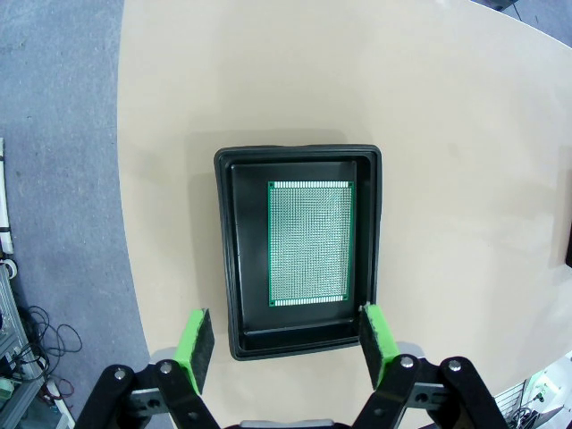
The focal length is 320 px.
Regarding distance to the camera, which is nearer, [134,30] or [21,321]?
[134,30]

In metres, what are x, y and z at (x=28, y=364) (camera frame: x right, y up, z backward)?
(-1.135, -0.638, -0.973)

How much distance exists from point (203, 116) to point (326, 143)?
11.2 centimetres

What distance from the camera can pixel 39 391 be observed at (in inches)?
46.24

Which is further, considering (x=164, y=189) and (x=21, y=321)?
(x=21, y=321)

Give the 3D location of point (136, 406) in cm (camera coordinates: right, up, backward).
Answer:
(-5.3, -6.6, -9.1)

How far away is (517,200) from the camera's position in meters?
0.337

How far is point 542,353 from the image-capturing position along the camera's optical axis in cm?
42.6

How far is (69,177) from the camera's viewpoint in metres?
1.025

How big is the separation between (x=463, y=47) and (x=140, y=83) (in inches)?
13.26

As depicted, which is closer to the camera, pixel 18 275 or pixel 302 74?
pixel 302 74

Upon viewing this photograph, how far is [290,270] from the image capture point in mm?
299

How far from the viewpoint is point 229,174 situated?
0.257 m

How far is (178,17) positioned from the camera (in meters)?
0.238

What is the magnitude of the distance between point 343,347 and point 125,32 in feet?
1.186

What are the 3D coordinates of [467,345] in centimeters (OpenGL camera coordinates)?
(25.0, -17.4, -37.1)

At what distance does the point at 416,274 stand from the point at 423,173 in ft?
0.360

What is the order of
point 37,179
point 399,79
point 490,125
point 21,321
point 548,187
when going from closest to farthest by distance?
1. point 399,79
2. point 490,125
3. point 548,187
4. point 37,179
5. point 21,321

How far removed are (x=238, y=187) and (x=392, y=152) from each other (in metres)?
0.151

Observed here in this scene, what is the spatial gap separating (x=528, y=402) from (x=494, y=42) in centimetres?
93.8

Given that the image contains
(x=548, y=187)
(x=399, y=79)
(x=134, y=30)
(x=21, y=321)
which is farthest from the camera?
(x=21, y=321)

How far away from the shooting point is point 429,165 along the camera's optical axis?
12.05 inches

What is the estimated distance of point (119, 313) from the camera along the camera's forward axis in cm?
116.8
